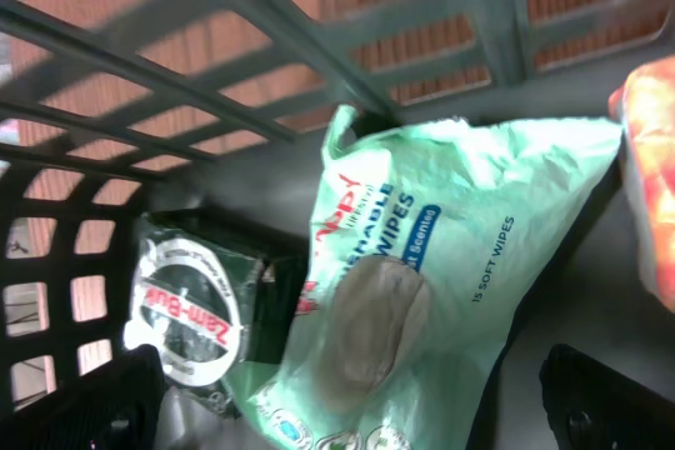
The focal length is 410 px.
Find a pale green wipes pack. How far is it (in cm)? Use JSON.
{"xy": [451, 199], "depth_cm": 10.4}
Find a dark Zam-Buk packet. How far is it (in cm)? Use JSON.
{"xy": [218, 279], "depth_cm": 14.4}
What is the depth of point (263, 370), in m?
0.14
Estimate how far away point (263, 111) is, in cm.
11.5
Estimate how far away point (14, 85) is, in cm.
8.9
